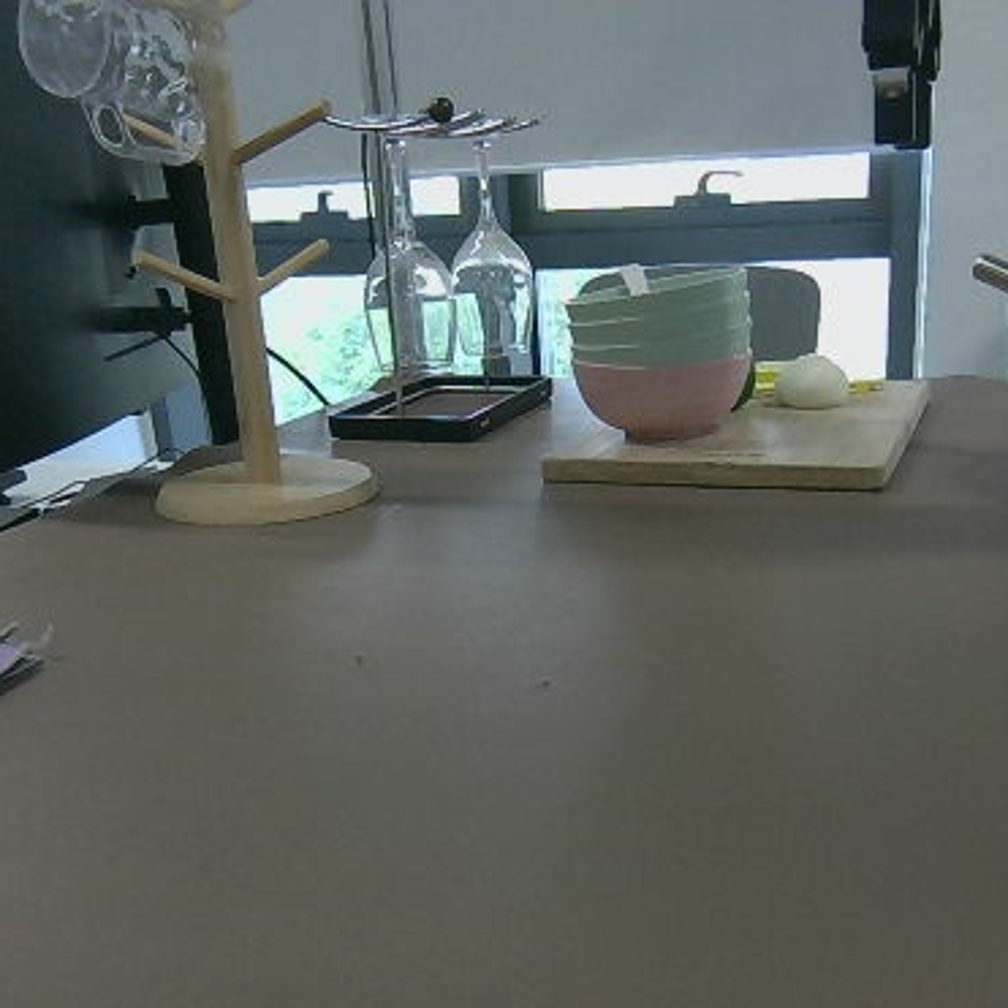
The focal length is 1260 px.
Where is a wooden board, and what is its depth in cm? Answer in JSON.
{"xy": [767, 446], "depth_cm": 88.0}
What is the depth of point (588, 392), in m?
0.902
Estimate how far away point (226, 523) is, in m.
0.809
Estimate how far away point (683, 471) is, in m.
0.848
